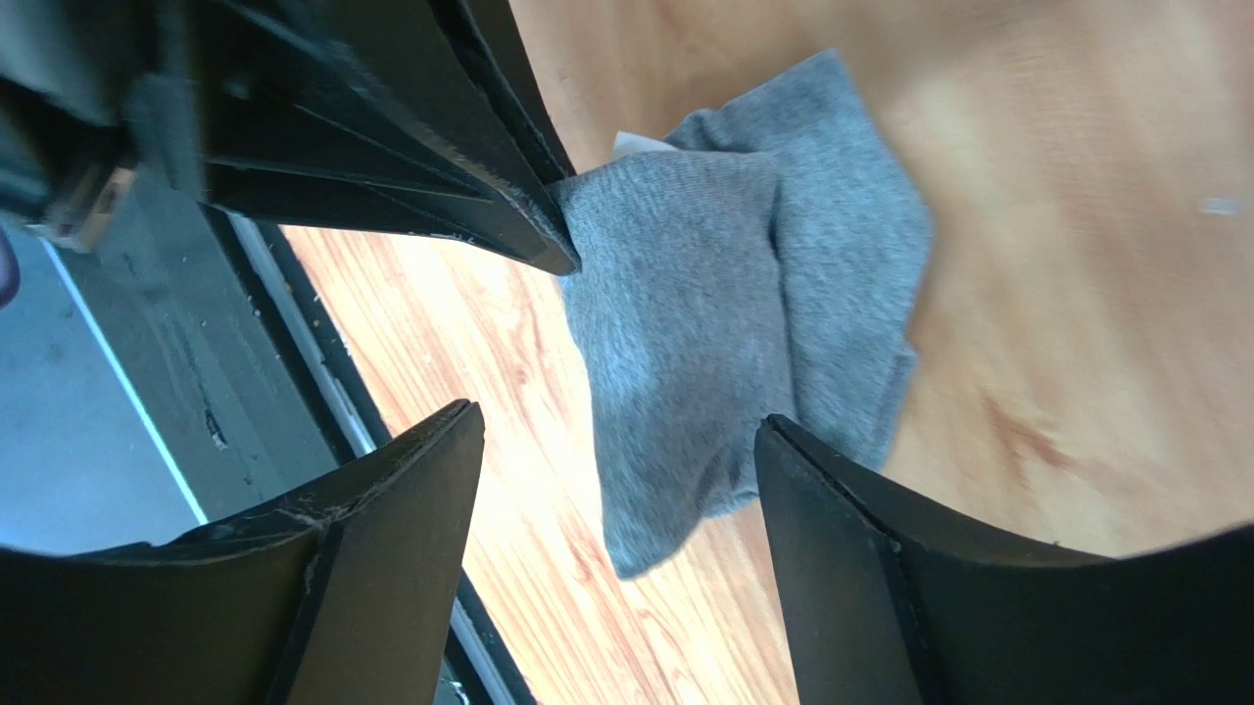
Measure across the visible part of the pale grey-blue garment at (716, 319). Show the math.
Physical size ≈ 8.4 cm
Endpoints: (589, 376), (930, 225)
Size in pixels = √((930 − 589)² + (376 − 225)²) = 373 px
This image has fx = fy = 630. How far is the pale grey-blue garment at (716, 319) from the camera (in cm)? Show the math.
Depth = focal length × physical size / size in pixels = 630 × 8.4 / 373 = 14.2 cm
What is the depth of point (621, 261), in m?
0.128
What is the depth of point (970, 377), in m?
0.151
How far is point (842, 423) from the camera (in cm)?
15.6
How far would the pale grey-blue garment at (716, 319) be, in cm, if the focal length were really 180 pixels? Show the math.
Depth = focal length × physical size / size in pixels = 180 × 8.4 / 373 = 4.1 cm
